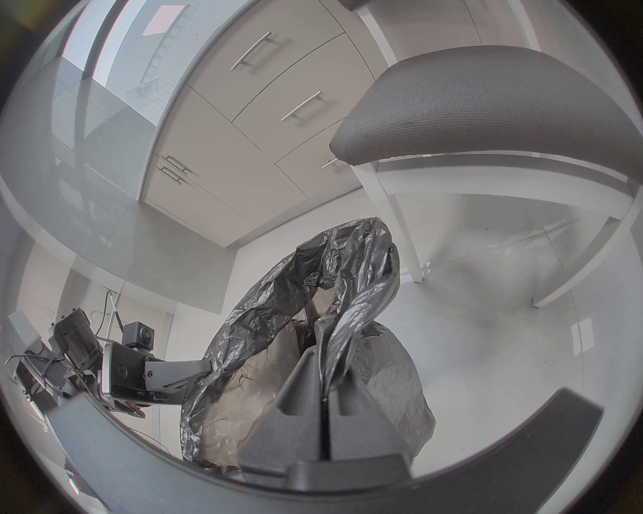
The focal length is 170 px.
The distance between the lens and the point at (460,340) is 32.7 cm.
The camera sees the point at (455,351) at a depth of 32.3 cm.
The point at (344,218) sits 74.5 cm from the camera.
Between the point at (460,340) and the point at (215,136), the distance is 98.1 cm.
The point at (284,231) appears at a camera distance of 97.6 cm.
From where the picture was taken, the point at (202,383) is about 11.4 cm away.
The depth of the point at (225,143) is 52.3 cm.
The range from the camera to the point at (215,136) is 49.1 cm.
